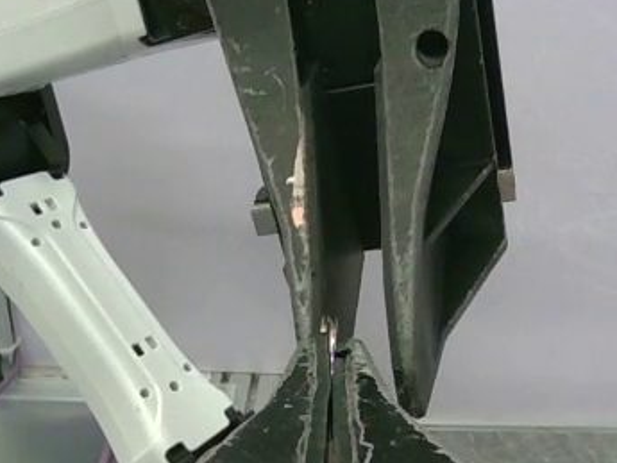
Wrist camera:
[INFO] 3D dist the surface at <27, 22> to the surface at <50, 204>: 0.122 meters
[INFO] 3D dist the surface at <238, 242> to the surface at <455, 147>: 0.546 meters
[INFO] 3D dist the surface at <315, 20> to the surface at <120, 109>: 0.532 meters
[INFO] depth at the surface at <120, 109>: 0.697 meters
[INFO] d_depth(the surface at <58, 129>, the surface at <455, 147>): 0.286 meters
